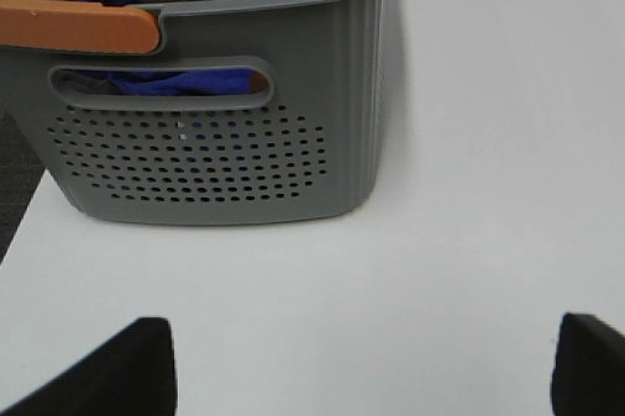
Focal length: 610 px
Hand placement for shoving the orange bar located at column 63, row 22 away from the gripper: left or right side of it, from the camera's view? right
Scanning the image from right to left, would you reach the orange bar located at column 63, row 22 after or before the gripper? after
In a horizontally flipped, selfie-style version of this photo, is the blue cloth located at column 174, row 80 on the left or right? right
